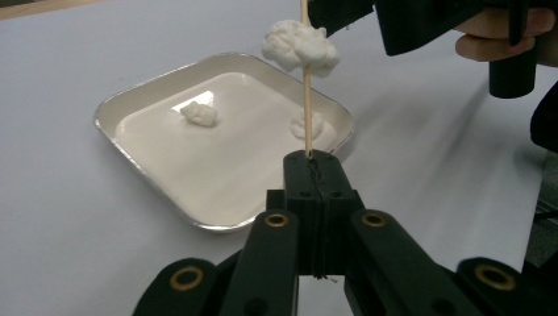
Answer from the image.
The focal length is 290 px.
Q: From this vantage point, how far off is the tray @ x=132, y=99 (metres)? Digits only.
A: 0.221
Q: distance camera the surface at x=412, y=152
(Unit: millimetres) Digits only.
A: 232
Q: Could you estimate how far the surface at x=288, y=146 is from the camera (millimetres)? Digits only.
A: 218
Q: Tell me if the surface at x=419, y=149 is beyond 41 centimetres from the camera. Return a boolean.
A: false
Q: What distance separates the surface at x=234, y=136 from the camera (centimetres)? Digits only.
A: 22.0
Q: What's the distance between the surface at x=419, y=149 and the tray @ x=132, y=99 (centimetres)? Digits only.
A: 23.4
